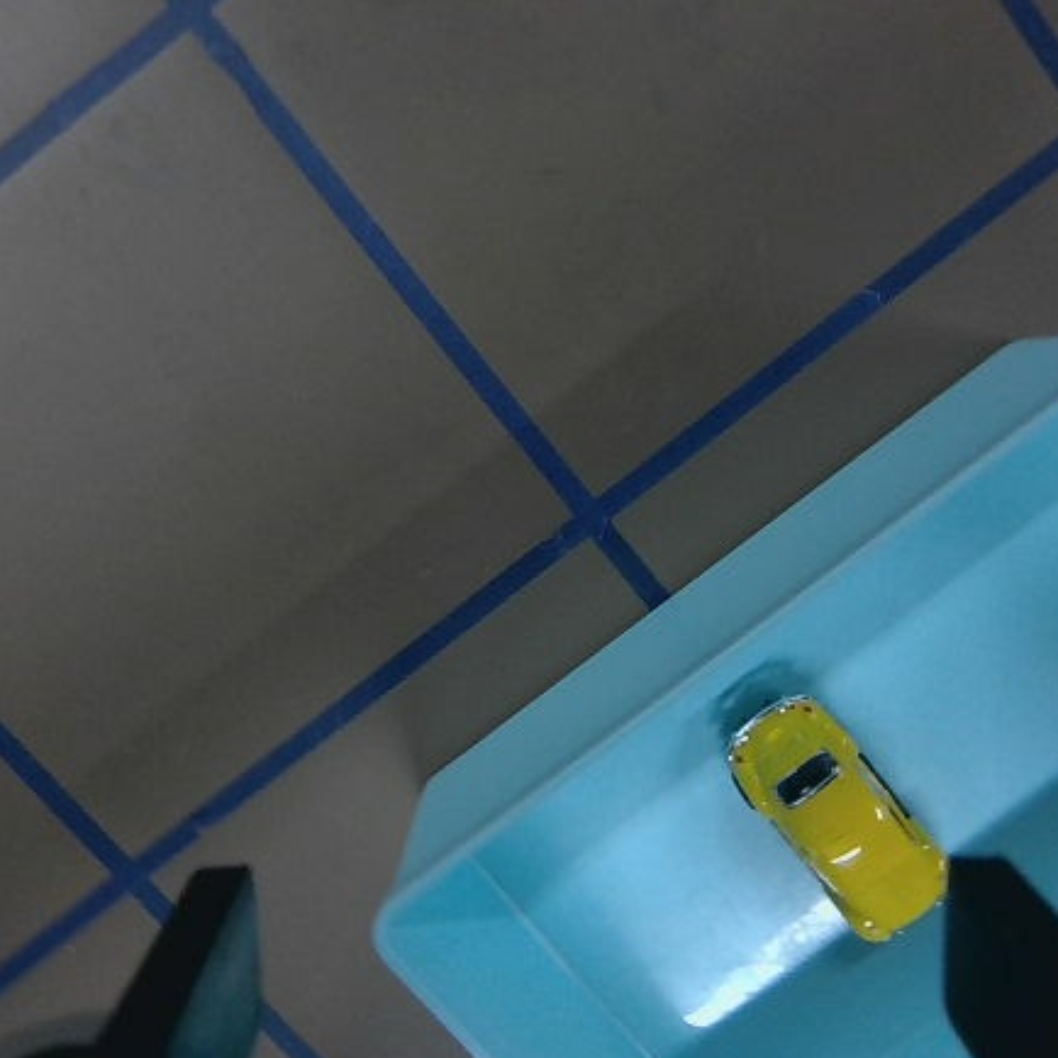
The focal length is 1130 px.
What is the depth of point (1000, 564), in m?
0.448
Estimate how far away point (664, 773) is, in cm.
45.8
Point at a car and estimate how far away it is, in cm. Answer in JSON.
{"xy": [800, 766], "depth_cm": 42.6}
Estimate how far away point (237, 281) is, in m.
0.425
